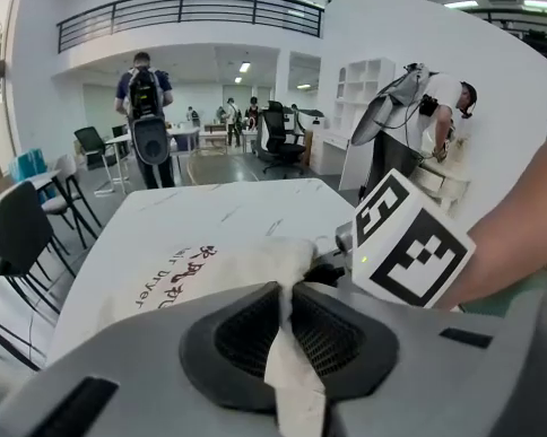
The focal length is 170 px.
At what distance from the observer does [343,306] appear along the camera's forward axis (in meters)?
0.07

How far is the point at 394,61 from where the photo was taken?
142.1cm

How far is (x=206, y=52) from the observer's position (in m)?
2.63

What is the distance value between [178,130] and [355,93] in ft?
8.95

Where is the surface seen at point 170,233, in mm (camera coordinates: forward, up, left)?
(361, -37, 235)

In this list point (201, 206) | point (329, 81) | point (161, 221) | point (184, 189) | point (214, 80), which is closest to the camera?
point (161, 221)

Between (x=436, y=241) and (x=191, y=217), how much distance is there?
1.492ft

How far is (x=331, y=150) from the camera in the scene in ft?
8.58

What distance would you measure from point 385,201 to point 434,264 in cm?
5.5

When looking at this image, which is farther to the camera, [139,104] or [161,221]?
[139,104]

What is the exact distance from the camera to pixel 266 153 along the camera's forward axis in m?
2.99

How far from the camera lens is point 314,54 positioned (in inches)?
108.04

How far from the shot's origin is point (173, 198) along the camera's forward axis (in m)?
0.48

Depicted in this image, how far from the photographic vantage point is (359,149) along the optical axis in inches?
82.72

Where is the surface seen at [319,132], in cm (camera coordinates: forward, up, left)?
(259.4, 145.0, -77.0)

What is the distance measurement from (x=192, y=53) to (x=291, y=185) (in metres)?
4.48

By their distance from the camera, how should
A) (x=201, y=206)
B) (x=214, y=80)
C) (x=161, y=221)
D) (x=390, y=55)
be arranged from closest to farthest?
(x=161, y=221), (x=201, y=206), (x=390, y=55), (x=214, y=80)

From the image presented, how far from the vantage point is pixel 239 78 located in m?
3.77

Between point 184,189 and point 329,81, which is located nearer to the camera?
point 184,189

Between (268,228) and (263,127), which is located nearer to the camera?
(268,228)

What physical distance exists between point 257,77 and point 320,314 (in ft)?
17.78

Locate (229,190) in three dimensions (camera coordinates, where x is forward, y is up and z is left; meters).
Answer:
(0.543, 0.091, 0.143)

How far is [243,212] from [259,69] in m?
5.09
